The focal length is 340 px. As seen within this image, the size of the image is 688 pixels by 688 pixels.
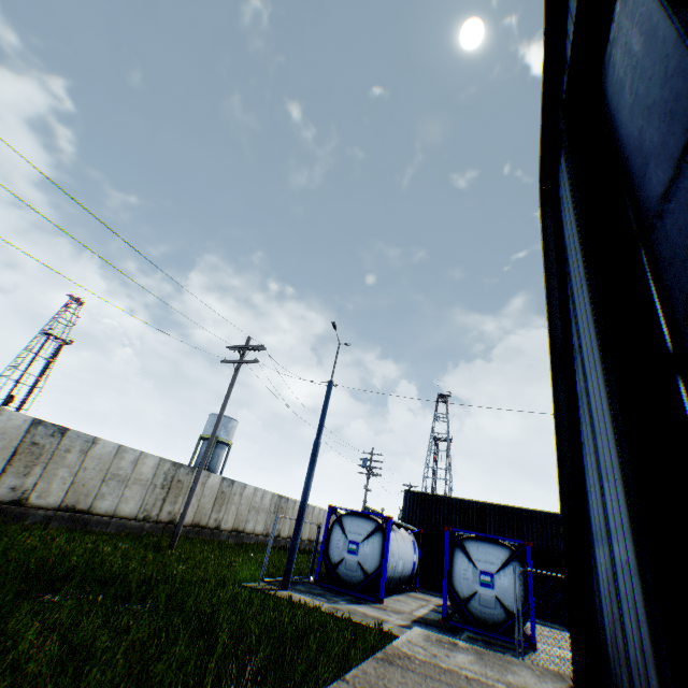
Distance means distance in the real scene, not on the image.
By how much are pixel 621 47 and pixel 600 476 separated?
23.4 ft

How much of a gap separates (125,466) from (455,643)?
15.3 m

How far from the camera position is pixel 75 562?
29.1ft

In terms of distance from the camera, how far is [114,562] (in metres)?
9.79

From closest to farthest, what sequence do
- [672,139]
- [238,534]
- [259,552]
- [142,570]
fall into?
[672,139] → [142,570] → [259,552] → [238,534]

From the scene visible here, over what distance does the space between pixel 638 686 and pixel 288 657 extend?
4.86 meters

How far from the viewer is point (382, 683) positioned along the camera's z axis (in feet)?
14.7

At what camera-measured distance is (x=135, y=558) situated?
436 inches

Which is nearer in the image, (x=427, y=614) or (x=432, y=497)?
(x=427, y=614)

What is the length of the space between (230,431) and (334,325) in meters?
36.6

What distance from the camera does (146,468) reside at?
55.8ft

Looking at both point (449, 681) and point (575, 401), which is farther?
point (575, 401)

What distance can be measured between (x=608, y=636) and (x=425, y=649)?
3026mm

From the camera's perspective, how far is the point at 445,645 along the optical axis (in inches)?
274

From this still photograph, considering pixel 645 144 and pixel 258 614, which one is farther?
pixel 258 614

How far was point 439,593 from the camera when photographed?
1966 centimetres

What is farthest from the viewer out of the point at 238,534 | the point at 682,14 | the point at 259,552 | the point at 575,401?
the point at 238,534

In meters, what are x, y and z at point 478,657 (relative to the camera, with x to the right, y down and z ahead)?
(2.60, 6.05, 6.64)

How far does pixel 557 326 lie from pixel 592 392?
9.12 ft

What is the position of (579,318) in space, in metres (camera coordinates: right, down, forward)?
(4.70, -0.50, 6.85)

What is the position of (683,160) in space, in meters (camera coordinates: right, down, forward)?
(3.91, -2.11, 3.96)

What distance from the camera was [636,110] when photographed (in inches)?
205

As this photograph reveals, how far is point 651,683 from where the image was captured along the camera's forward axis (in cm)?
388
